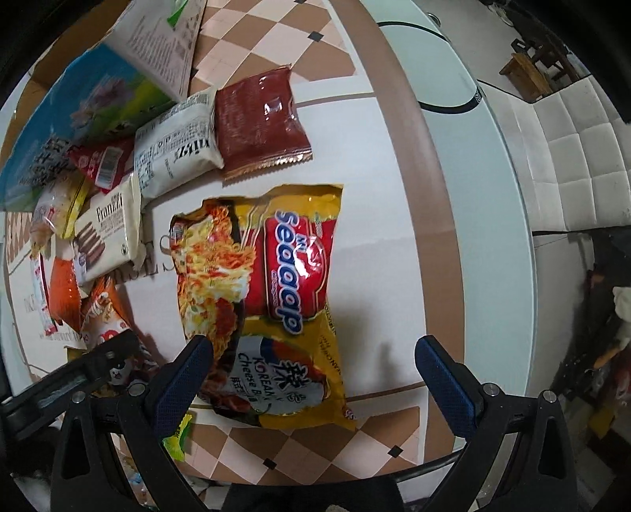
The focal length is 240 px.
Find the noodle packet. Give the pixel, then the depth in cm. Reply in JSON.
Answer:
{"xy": [275, 295], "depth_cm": 13.7}

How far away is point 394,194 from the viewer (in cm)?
15.1

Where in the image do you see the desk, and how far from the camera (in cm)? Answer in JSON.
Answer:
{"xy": [375, 196], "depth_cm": 15.2}

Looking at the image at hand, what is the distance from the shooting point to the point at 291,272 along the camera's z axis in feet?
0.453

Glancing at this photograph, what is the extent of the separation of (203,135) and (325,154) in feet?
0.293

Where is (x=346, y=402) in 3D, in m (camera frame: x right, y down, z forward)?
(0.025, 0.103, 0.164)

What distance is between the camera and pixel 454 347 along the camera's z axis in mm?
155

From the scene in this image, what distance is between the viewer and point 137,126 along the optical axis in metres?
0.146

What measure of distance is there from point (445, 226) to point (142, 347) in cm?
26.1

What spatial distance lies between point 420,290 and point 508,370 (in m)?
0.131

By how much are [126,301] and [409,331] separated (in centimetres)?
23.7

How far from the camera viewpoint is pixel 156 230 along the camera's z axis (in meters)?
0.164

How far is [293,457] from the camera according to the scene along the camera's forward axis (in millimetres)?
172

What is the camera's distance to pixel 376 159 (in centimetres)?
15.0

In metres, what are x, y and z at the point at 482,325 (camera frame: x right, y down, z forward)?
(0.133, 0.046, 0.154)

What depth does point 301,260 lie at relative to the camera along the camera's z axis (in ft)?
0.456
